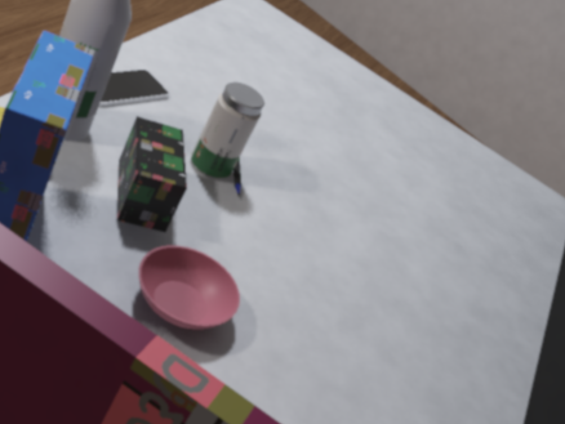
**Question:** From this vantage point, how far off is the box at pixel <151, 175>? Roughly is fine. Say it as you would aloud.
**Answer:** one hundred centimetres

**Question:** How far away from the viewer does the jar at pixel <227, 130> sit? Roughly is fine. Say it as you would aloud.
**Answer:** one hundred fourteen centimetres

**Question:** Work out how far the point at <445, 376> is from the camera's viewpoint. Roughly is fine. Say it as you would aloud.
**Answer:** one hundred nine centimetres

